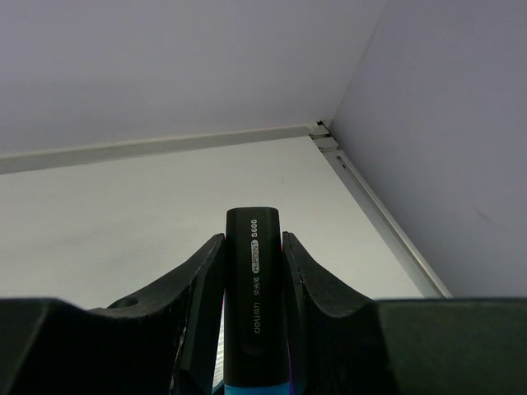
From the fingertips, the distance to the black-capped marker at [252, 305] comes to 3.5 cm.
